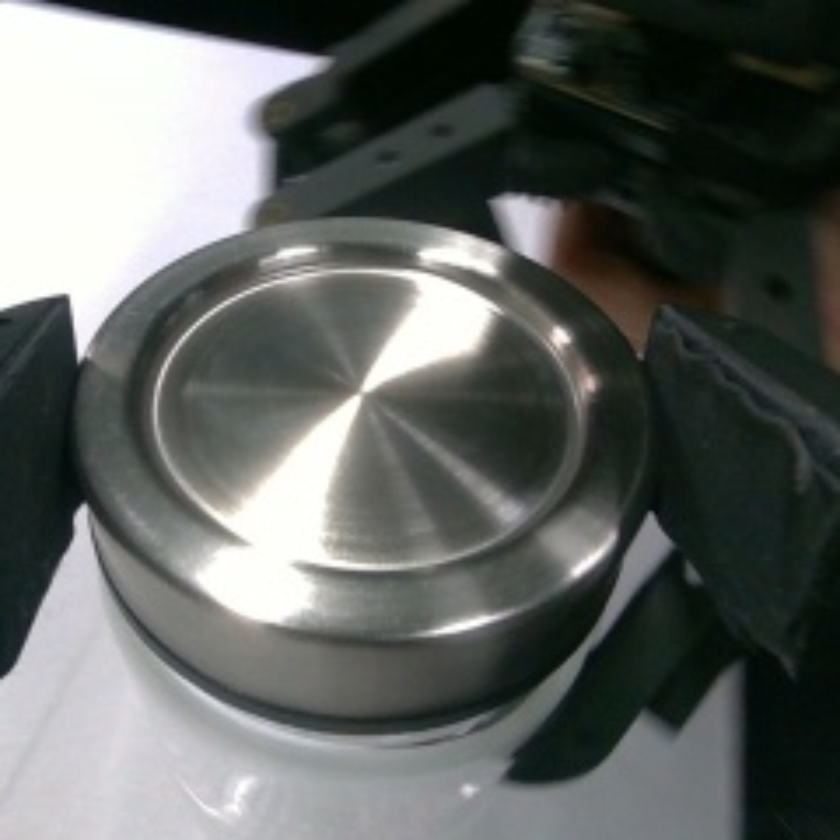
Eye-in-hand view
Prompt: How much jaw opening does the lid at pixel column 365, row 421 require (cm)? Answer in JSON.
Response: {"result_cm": 6}

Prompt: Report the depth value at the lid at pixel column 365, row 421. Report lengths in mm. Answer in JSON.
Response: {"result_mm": 92}

